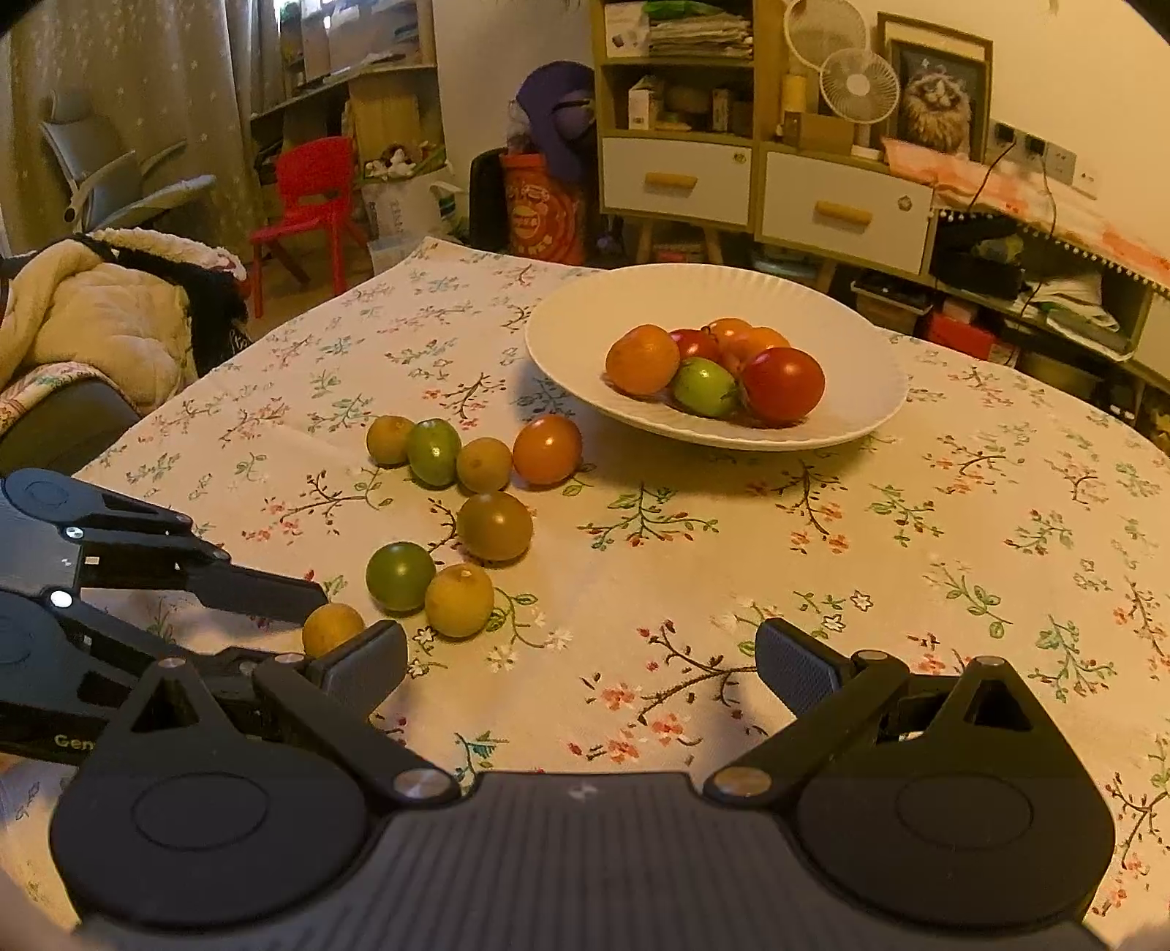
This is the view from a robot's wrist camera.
teleop here, will the green tomato @ column 704, row 388 fit between the pads at 6 centimeters open? Write 1 for yes and 0 for no. 1
What distance separates the green fruit @ column 400, row 573 from the white ribbed plate @ column 570, row 335? A rough figure will do. ~17 centimeters
What's the distance to the white ribbed plate @ column 570, row 335 from the camera position? A rough figure will do. ~30 centimeters
From this vantage point, how far off is the green fruit @ column 400, row 573? A rough figure will do. ~19 centimeters
